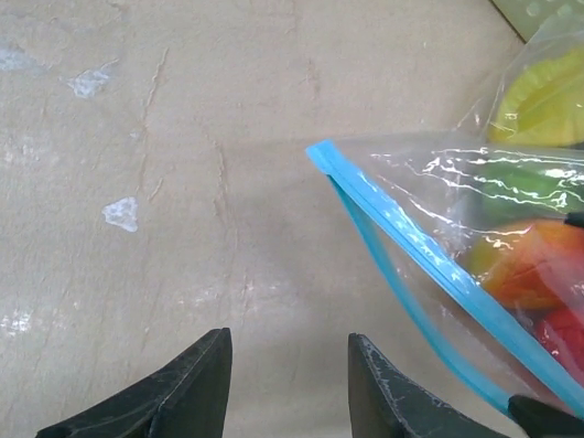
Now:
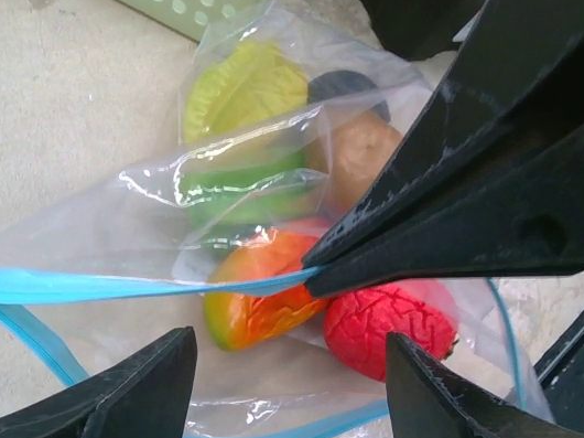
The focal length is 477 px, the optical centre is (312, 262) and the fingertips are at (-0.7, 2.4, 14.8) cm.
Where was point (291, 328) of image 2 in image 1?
[525, 308]
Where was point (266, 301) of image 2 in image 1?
[523, 278]
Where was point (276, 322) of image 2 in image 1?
[519, 297]
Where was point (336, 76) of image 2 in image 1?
out of view
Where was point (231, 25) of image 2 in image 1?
[570, 27]
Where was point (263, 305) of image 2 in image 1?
[520, 279]
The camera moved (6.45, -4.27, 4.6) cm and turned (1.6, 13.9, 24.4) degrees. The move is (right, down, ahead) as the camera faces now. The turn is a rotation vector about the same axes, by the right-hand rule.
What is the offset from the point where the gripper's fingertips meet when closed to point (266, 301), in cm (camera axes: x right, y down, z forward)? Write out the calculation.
In image 1: (523, 278)
Lens distortion: small
Corrected for the turn = (523, 278) rotated by (-1.6, -13.9, -24.4) degrees = (390, 230)
Parallax in x = 390 − 266 = 124 px
Pixels from centre = 390 − 312 = 78 px
Depth = (focal length × move right − pixels from centre × move ahead) ÷ parallax = (477 × 6.45 − 78 × 4.6) ÷ 124 = (3076.65 − 358.8) ÷ 124 = 2717.85 ÷ 124 = 21.9 cm
Right of the camera = (x − centre x) × depth ÷ focal length = (266 − 312) × 21.9 ÷ 477 = -2.1 cm
Down from the camera = (y − centre y) × depth ÷ focal length = (301 − 262) × 21.9 ÷ 477 = 1.8 cm
From the fingertips = (right, down, depth) − fingertips = (-2.1, 1.8, 21.9) − (-0.7, 2.4, 14.8) = (-1.4, -0.6, 7.1) cm
Between the fingers? no
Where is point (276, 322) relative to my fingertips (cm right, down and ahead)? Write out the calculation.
In image 1: (519, 297)
Lens distortion: small
Corrected for the turn = (519, 297) rotated by (-1.6, -13.9, -24.4) degrees = (394, 248)
Parallax in x = 394 − 276 = 118 px
Pixels from centre = 394 − 312 = 82 px
Depth = (focal length × move right − pixels from centre × move ahead) ÷ parallax = (477 × 6.45 − 82 × 4.6) ÷ 118 = (3076.65 − 377.2) ÷ 118 = 2699.45 ÷ 118 = 22.9 cm
Right of the camera = (x − centre x) × depth ÷ focal length = (276 − 312) × 22.9 ÷ 477 = -1.7 cm
Down from the camera = (y − centre y) × depth ÷ focal length = (322 − 262) × 22.9 ÷ 477 = 2.9 cm
From the fingertips = (right, down, depth) − fingertips = (-1.7, 2.9, 22.9) − (-0.7, 2.4, 14.8) = (-1.0, 0.5, 8.1) cm
Between the fingers? no
